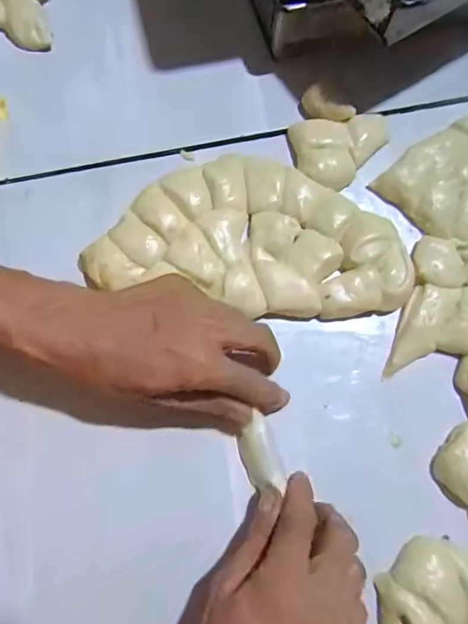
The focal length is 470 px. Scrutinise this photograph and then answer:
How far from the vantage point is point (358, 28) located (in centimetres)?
36.5

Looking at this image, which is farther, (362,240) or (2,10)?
(2,10)

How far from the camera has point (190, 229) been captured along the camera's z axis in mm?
355

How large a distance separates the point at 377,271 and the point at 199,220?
0.458 ft

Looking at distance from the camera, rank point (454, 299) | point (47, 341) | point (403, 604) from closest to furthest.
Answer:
point (47, 341)
point (403, 604)
point (454, 299)

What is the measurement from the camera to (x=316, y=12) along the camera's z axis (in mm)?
358

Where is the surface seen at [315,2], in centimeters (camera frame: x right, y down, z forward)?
(6.4, -24.2, 35.0)

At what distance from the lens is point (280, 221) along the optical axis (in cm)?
36.4

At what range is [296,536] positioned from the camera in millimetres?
282

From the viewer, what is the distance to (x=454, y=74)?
0.409 meters

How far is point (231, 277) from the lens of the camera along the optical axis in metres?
0.351

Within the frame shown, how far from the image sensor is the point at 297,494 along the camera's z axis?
0.310m

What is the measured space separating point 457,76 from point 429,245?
17.3 centimetres

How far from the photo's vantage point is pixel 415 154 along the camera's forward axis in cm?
37.7

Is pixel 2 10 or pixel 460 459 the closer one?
pixel 460 459

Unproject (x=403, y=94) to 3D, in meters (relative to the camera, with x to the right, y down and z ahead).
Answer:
(0.152, -0.194, 0.406)

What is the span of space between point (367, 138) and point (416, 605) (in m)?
0.335

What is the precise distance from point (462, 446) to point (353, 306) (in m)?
0.118

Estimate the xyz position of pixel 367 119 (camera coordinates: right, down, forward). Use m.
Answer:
(0.113, -0.163, 0.387)

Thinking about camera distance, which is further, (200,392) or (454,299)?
(454,299)

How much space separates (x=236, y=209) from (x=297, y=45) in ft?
0.519

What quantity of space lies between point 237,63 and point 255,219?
0.154m

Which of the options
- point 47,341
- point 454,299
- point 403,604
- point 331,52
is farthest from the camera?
point 331,52
